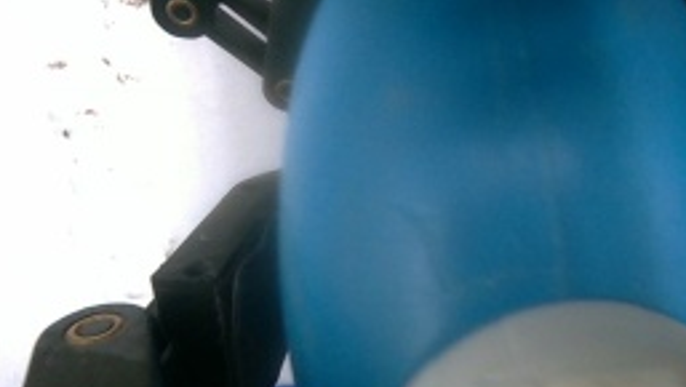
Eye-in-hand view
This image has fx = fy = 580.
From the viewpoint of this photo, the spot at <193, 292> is 8 cm away.
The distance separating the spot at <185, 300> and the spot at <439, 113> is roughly 4 cm.
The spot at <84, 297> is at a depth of 32 cm.
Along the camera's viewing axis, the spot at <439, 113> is 6 cm out.
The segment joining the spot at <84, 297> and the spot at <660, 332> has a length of 31 cm.
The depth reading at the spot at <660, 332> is 6 cm.
